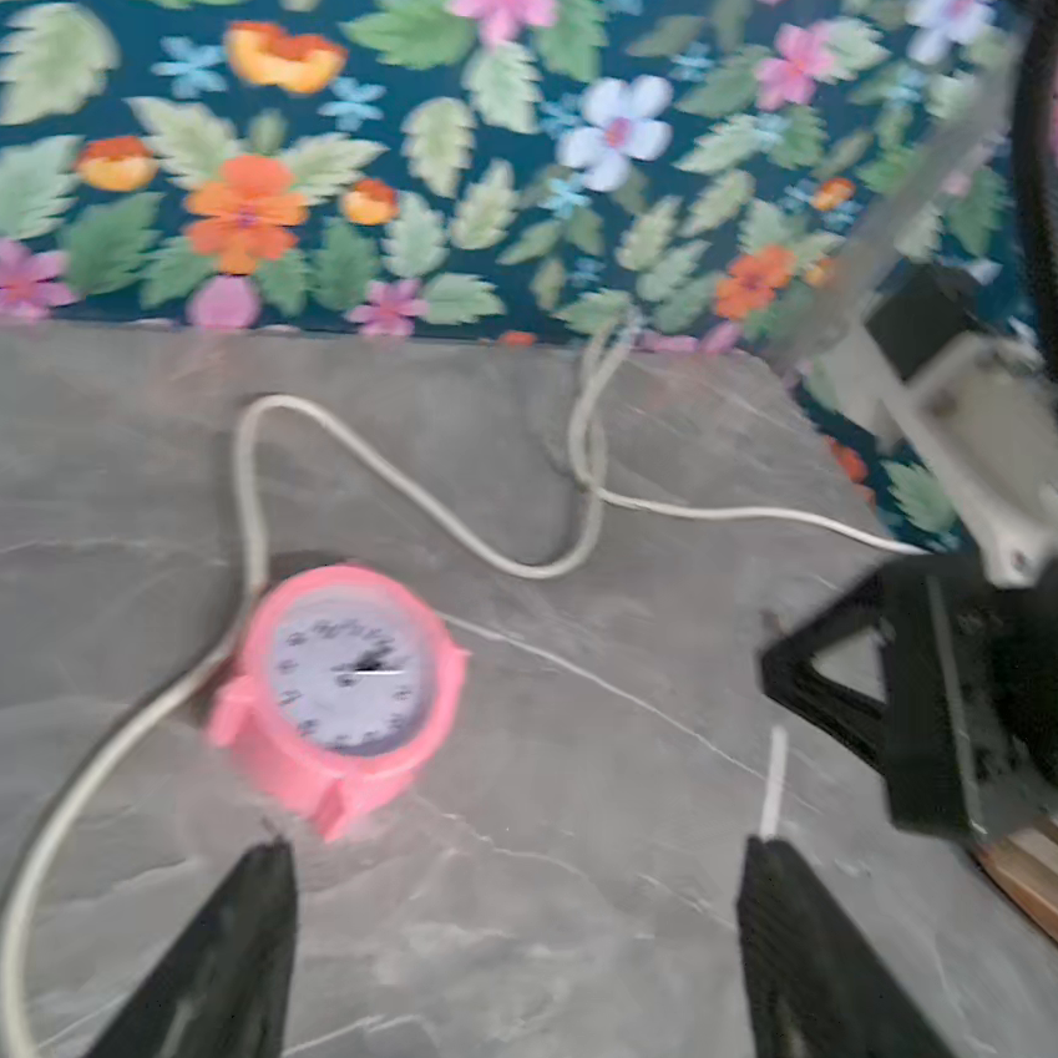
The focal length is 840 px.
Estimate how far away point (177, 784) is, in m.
0.36
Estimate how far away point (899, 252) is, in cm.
78.8
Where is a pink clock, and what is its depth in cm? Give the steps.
Position in the image: (338, 698)
Opposite edges: (248, 623), (426, 760)
Size in pixels = sqrt((426 - 248)**2 + (760 - 623)**2) = 225 px
Real size ~ 9.9 cm
Depth = focal length * real size / size in pixels = 840 * 9.9 / 225 = 37.0 cm
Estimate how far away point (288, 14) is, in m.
0.45
